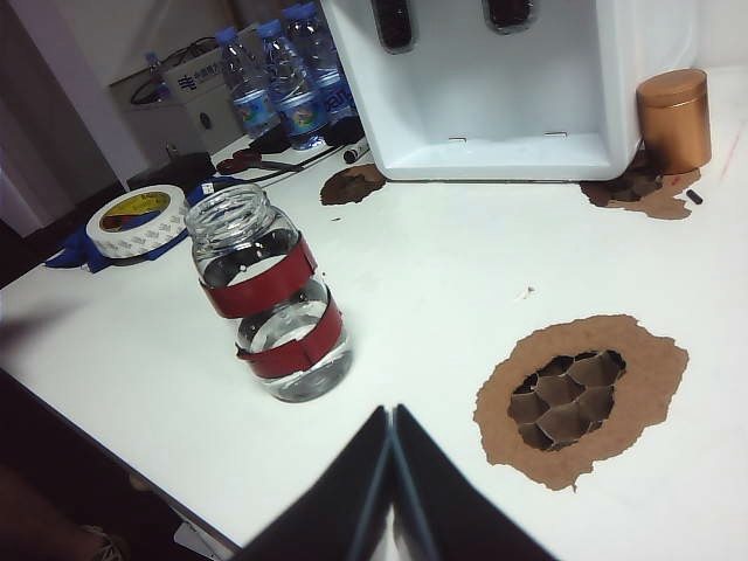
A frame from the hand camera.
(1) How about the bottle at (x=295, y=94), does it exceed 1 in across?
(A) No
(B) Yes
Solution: B
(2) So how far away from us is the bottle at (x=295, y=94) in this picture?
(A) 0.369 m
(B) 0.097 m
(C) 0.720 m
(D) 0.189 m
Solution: C
